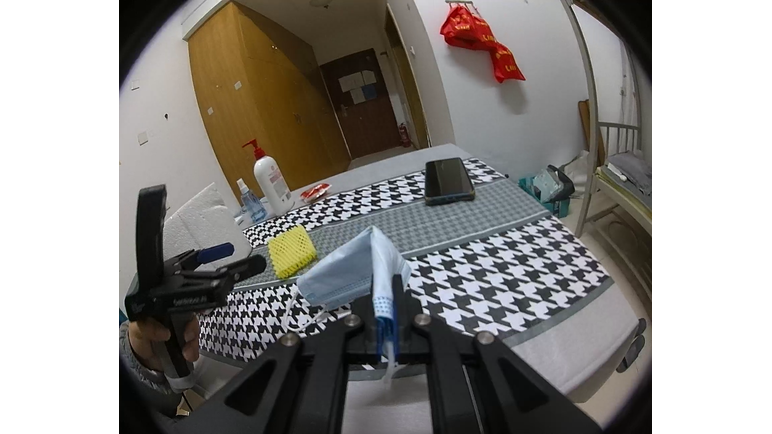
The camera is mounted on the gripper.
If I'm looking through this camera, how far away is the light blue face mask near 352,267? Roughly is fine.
about 16 centimeters
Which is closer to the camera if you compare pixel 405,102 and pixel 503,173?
pixel 503,173
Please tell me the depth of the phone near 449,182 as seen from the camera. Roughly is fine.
about 31 centimeters
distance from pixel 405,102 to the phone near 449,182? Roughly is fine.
about 302 centimeters
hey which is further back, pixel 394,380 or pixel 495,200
pixel 495,200
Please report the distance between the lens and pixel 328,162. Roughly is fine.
about 253 centimeters
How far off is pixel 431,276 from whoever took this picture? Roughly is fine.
about 19 centimeters
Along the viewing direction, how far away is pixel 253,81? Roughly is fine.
about 102 centimeters
